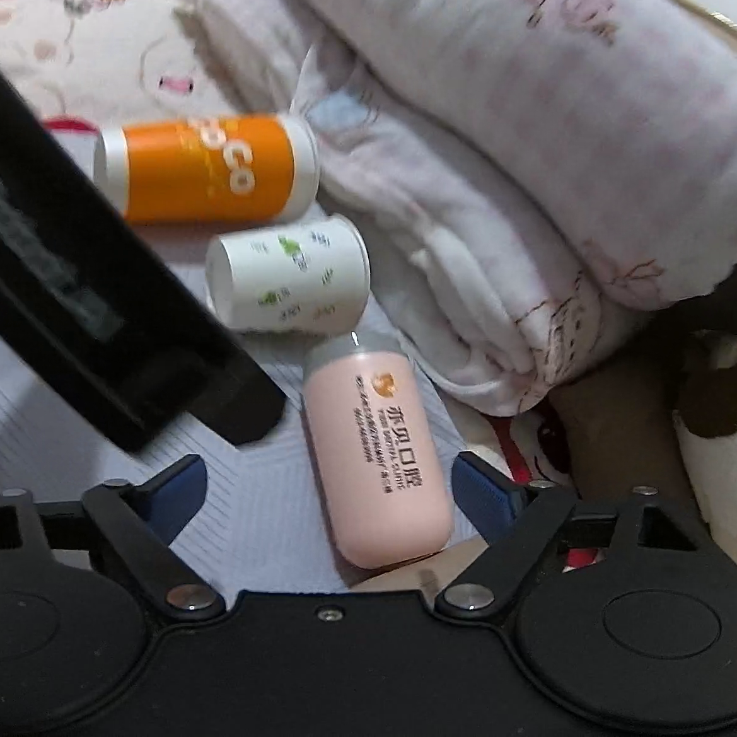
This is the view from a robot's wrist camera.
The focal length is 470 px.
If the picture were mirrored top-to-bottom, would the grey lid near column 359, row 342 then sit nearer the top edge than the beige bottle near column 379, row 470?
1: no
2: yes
1
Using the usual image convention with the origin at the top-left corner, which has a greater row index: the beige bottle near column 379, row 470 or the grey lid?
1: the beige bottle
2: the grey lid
1
